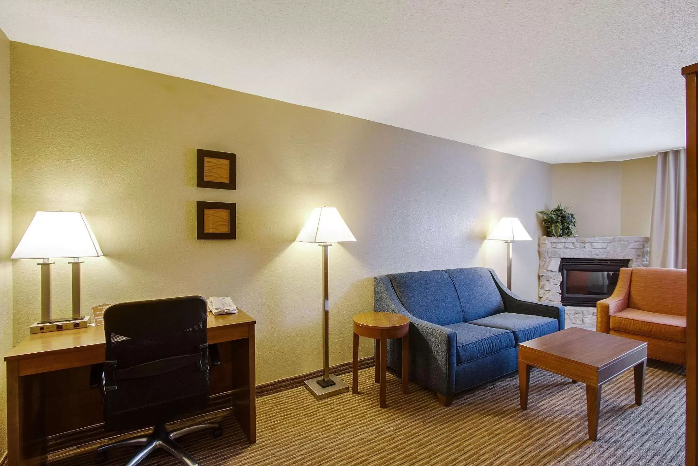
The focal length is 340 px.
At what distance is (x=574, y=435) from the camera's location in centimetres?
217

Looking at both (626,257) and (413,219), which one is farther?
(626,257)

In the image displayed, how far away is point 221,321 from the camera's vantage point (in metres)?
2.11

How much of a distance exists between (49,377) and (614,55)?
3.93 m

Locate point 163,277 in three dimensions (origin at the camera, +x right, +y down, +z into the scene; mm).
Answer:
(-1279, 307, 2346)

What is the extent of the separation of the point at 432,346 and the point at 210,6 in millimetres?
2544

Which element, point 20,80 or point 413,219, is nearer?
point 20,80

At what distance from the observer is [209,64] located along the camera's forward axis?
222 centimetres

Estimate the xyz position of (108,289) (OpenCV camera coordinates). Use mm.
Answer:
(-1545, 360, 2186)

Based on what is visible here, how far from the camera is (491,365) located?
9.01 feet

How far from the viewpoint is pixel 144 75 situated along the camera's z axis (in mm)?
2291

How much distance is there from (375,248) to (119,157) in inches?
85.1

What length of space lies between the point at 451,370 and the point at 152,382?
6.31ft

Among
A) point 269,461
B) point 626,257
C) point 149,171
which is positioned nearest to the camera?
point 269,461

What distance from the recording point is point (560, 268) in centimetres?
489

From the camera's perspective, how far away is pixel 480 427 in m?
2.28

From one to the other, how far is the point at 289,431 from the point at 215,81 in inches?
97.4

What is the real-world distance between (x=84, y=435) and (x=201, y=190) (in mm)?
1701

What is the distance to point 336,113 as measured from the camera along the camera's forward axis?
3072mm

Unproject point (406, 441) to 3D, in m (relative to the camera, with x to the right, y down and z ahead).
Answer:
(0.36, 1.30, 2.12)

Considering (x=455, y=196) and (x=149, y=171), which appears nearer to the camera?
(x=149, y=171)

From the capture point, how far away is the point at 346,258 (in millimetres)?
3125

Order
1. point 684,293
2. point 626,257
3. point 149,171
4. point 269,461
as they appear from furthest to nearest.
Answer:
point 626,257 > point 684,293 > point 149,171 > point 269,461
